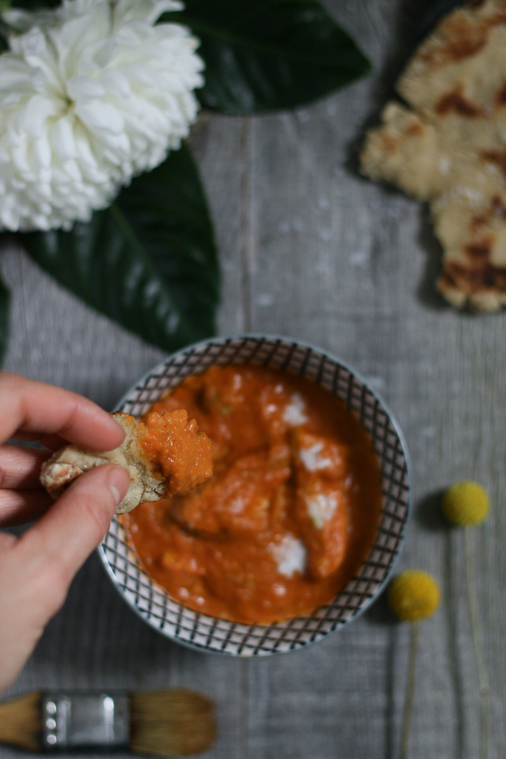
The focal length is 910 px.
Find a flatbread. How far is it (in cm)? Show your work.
Position in the image: (121, 455)
Opposite edges: (43, 464), (161, 475)
Apparent span = sqrt((161 - 43)^2 + (475 - 464)^2) = 119 px
Real span: about 4.1 cm
Distance = focal length * real span / apparent span = 910 * 4.1 / 119 = 31.4 cm
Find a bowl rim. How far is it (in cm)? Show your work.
Position in the image: (401, 534)
Opposite edges: (246, 657), (297, 338)
Apparent span = sqrt((297 - 246)^2 + (657 - 338)^2) = 323 px
Real span: about 12.5 cm
Distance = focal length * real span / apparent span = 910 * 12.5 / 323 = 35.2 cm
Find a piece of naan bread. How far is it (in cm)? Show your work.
Position in the image: (137, 460)
Opposite edges: (40, 473), (210, 449)
Apparent span = sqrt((210 - 40)^2 + (473 - 449)^2) = 172 px
Real span: about 6.0 cm
Distance = focal length * real span / apparent span = 910 * 6.0 / 172 = 31.7 cm
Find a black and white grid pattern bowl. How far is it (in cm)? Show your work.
Position in the image: (385, 536)
Opposite edges: (224, 652), (317, 349)
Apparent span = sqrt((317 - 224)^2 + (652 - 349)^2) = 317 px
Real span: about 12.5 cm
Distance = focal length * real span / apparent span = 910 * 12.5 / 317 = 35.9 cm
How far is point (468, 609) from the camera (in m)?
0.409
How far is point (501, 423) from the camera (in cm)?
41.8
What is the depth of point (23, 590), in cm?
27.6
